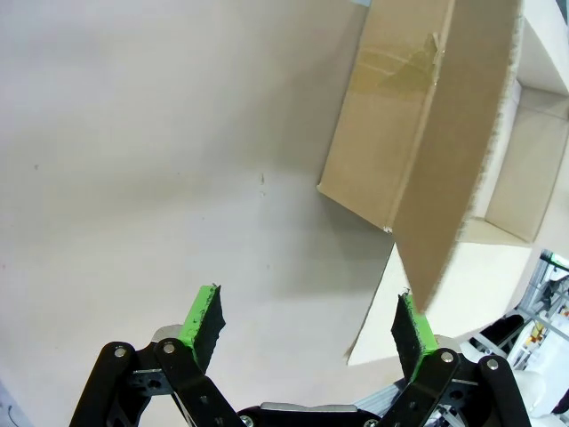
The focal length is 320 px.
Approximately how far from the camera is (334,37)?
10.61 inches

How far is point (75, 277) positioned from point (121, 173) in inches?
3.82

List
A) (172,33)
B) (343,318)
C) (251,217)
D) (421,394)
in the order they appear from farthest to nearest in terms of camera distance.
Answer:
(343,318) > (251,217) > (172,33) > (421,394)

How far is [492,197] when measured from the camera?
18.06 inches

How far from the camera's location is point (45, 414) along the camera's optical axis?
232mm

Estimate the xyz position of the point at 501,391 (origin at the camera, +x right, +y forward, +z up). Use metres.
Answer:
(0.067, 0.077, -0.051)

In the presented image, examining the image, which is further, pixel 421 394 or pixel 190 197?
pixel 190 197

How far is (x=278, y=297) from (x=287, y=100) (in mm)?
199

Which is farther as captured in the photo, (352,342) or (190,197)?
(352,342)

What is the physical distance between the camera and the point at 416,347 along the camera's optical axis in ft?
0.365

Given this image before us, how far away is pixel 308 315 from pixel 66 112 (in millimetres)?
320

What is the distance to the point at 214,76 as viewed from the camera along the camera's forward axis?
0.232 meters

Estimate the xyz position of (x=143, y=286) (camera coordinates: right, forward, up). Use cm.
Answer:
(-12.9, 25.7, -5.0)

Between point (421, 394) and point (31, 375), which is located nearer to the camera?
point (421, 394)

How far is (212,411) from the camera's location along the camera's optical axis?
2.89 inches

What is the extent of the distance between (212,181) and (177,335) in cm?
17.4

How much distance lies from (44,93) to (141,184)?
0.109 metres

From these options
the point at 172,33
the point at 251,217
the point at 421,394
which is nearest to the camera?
the point at 421,394

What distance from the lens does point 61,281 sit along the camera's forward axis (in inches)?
8.56

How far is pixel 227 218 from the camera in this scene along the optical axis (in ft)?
0.913

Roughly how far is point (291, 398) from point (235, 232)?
0.883ft

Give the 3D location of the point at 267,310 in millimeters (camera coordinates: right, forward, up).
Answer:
(-25, 334, -86)

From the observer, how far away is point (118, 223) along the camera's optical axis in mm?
231
